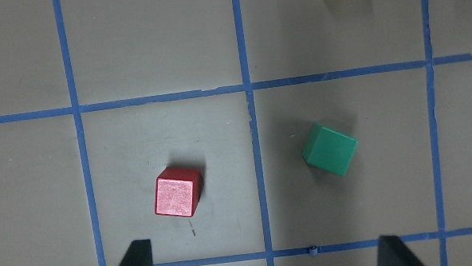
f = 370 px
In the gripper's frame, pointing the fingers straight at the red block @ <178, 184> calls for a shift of 0.083 m left and 0.067 m down.
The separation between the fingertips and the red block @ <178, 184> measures 0.314 m.
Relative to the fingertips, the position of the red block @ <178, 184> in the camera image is higher.
